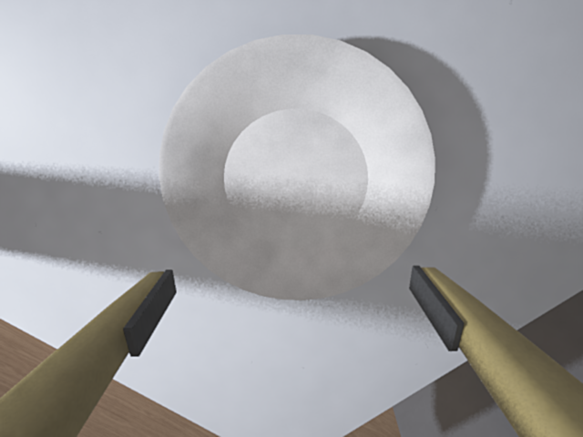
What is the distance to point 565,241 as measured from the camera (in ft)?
0.715

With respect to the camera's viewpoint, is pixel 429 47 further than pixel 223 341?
No

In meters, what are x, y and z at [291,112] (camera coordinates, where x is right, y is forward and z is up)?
(0.000, 0.183, 0.064)

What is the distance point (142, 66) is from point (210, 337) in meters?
0.211

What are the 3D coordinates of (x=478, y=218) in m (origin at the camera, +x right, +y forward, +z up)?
(0.131, 0.212, 0.000)

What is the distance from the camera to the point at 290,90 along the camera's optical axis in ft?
0.569

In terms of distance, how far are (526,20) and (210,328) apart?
296 millimetres

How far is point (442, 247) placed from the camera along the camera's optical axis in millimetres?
222

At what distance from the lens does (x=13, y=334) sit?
1.146 m

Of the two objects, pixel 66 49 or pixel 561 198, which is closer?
pixel 66 49

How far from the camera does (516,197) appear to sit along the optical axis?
0.205 metres

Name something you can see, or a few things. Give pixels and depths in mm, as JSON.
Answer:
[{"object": "plate", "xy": [297, 167], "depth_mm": 196}]

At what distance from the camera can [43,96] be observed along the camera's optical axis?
18.6 centimetres

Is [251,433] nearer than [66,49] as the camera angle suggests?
No

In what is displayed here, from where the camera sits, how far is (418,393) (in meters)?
0.596

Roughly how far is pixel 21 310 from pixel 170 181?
0.644ft

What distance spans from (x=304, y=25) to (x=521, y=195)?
0.580 ft

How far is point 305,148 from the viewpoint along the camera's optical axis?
191 millimetres
